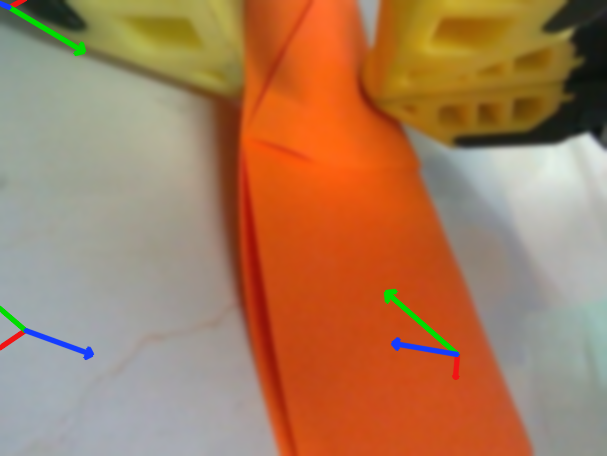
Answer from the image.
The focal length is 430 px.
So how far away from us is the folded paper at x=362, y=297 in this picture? 4.2 in.
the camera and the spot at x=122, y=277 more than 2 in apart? Yes.
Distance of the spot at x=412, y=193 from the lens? 5.9 in.
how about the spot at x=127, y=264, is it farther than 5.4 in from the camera No.
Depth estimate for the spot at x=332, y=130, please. 4.9 in.
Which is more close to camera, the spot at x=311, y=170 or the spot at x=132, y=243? The spot at x=132, y=243.
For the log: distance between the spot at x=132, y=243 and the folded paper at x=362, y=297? 2.3 in.
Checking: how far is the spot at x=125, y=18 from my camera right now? 2.6 in.
